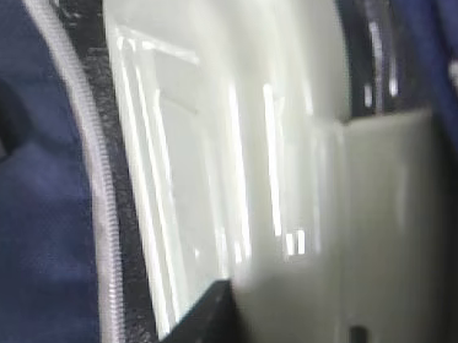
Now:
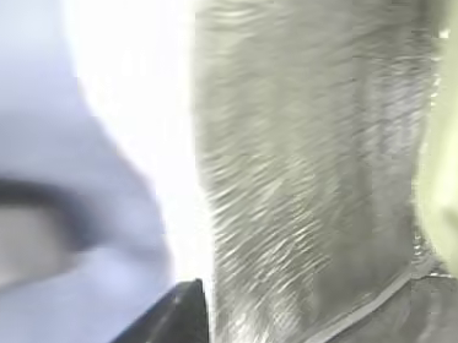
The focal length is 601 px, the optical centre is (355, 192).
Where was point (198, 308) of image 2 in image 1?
on the gripper
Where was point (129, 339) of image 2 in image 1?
on the gripper
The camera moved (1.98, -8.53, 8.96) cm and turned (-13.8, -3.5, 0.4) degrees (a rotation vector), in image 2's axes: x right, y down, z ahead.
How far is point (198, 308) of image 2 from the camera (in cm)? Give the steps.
Same point in image 1: it moves with the camera, so can't triangulate
Estimated depth ≈ 10.8 cm
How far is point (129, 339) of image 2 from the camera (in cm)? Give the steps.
Same point in image 1: it moves with the camera, so can't triangulate
Estimated depth ≈ 9.2 cm
